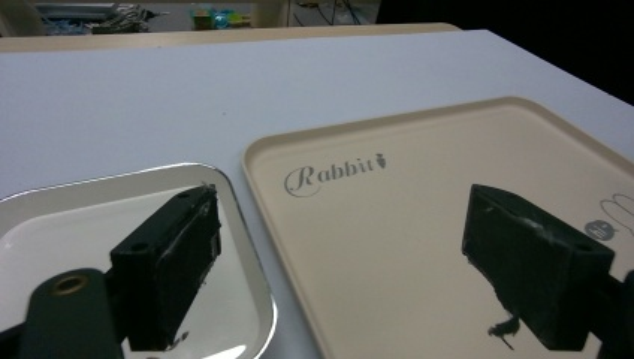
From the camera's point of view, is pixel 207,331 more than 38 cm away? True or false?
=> false
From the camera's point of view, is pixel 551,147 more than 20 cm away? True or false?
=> true
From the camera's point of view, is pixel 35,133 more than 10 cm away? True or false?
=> true
